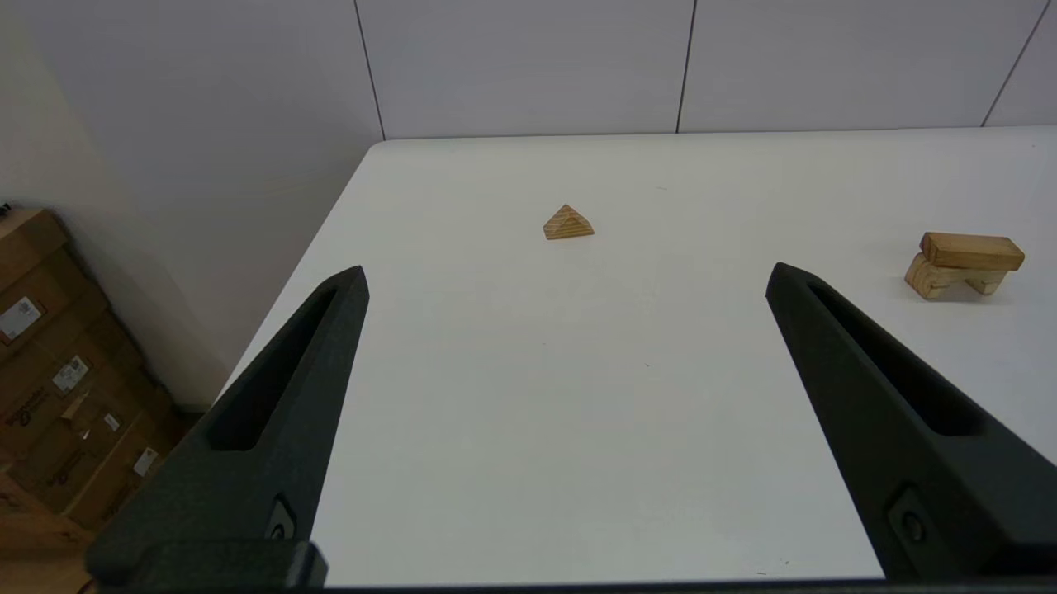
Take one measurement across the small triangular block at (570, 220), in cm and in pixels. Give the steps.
Actual span: about 4.1 cm
Endpoints: (545, 224), (585, 219)
Span in pixels = sqrt((585 - 545)^2 + (224 - 219)^2) = 40 px
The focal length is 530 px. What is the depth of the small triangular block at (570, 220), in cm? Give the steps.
Distance from the camera = focal length * actual span / span in pixels = 530 * 4.1 / 40 = 54.3 cm
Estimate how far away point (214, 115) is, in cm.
72.3
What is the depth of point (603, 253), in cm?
50.7
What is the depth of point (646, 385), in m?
0.38
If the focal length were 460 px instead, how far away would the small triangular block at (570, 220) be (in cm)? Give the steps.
Distance from the camera = focal length * actual span / span in pixels = 460 * 4.1 / 40 = 47.1 cm
